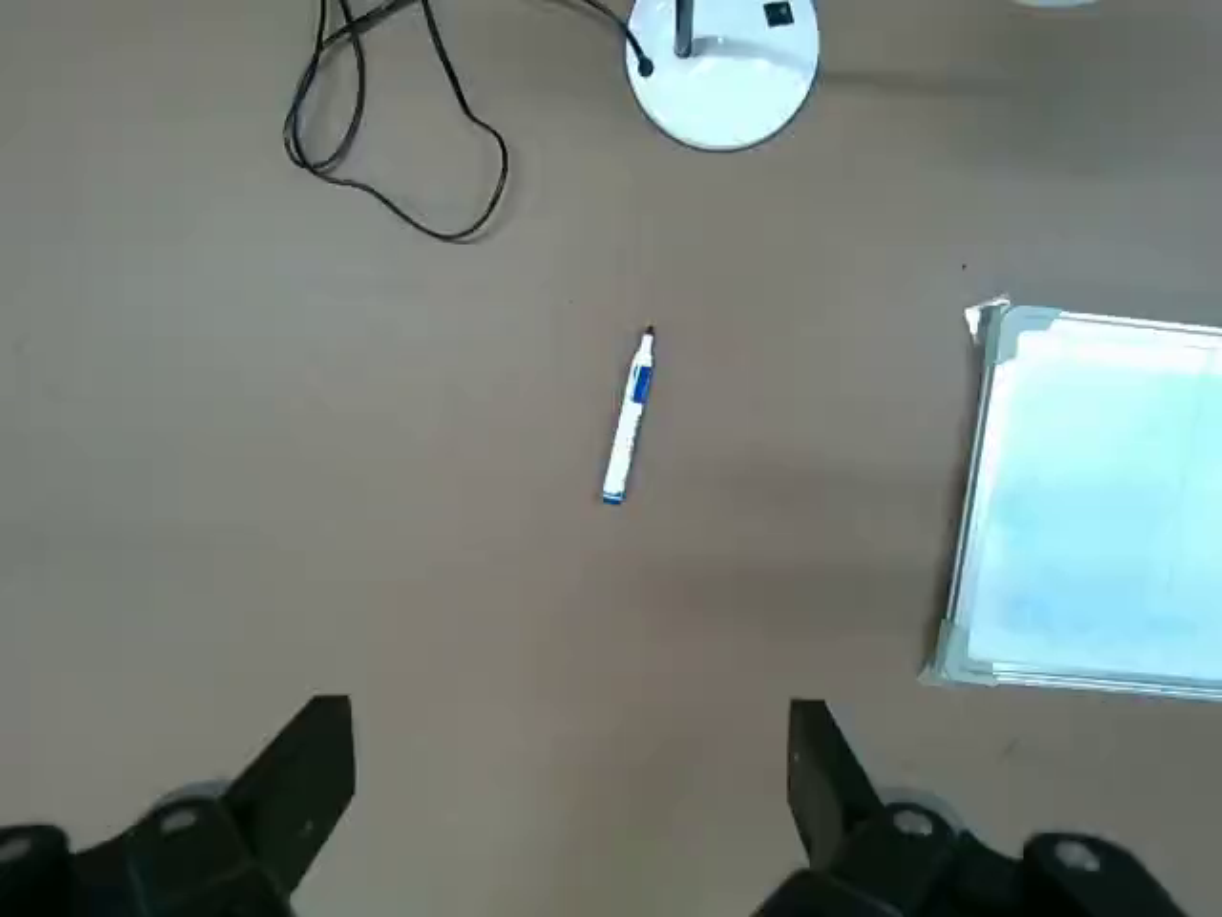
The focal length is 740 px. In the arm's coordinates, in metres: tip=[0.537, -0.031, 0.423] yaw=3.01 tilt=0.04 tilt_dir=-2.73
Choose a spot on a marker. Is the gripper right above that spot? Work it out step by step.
Marker: pixel (642, 363)
Spot straight below the gripper: (594, 477)
Gap right in the picture ≈ 0.037 m
Gap up in the picture ≈ 0.086 m
Picture right, in the arm's axes = (cos(yaw), sin(yaw)) = (cos(3.01), sin(3.01)) = (-0.991, 0.131)
Picture up, in the arm's axes = (-sin(yaw), cos(yaw)) = (-0.131, -0.991)
Move = gap right × picture right + gap up × picture up = 0.037 × (-0.991, 0.131) + 0.086 × (-0.131, -0.991) = (-0.048, -0.080) m
New position = tip + move = (0.537, -0.031) + (-0.048, -0.080) = (0.489, -0.111) m
Distance to move = √((-0.048)² + (-0.080)²) = 0.093 m
Lined up (within 0.02 m)? 0.093 ≥ 0.02, so no
